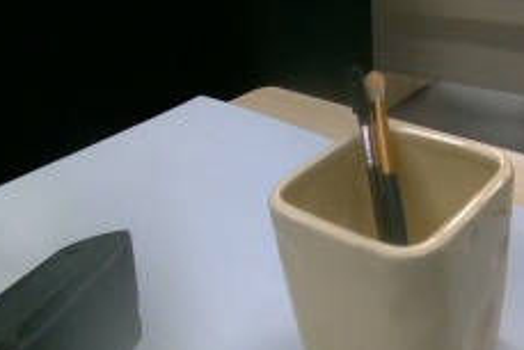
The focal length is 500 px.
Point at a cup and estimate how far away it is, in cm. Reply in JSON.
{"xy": [397, 287], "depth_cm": 17.2}
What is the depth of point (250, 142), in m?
0.50
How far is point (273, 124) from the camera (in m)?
0.52
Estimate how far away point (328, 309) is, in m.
0.21
